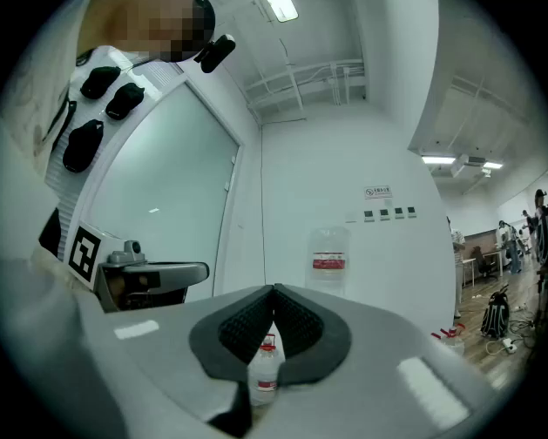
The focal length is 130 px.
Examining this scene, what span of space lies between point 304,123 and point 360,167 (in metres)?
1.049

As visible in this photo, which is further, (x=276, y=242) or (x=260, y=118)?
(x=260, y=118)

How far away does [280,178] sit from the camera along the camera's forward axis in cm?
138.1

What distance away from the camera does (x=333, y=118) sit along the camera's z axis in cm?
143.8

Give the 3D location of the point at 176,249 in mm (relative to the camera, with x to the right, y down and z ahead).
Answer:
(-635, 197, 733)

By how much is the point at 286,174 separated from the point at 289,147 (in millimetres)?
423

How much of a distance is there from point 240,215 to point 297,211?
0.561 meters

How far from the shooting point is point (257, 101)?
4.958 feet

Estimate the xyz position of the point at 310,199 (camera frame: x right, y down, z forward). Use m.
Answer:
(0.338, -0.181, 1.182)

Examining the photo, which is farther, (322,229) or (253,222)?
(253,222)

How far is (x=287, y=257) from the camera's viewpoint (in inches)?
42.61

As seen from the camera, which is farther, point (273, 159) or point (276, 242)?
point (273, 159)

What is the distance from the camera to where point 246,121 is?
1543 millimetres

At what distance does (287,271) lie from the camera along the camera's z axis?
41.17 inches

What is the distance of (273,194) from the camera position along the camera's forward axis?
1.339 metres

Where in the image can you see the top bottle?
(328, 259)

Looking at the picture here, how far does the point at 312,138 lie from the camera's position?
142.7 cm

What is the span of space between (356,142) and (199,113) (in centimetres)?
163.7
